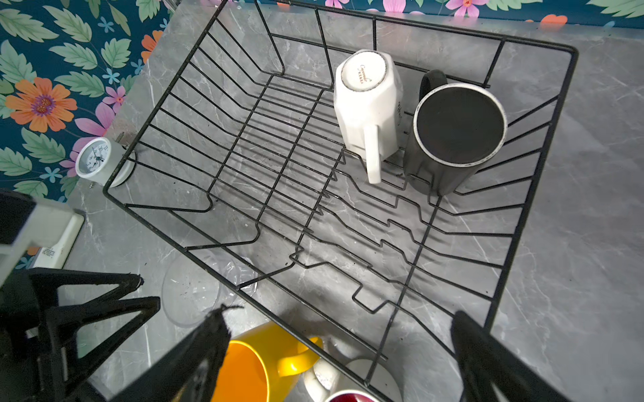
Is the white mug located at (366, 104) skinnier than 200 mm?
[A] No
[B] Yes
[B]
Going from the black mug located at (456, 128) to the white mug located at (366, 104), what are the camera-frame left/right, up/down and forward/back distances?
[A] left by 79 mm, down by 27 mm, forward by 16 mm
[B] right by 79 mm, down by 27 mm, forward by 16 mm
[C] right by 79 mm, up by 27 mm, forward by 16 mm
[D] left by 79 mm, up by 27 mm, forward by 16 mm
[D]
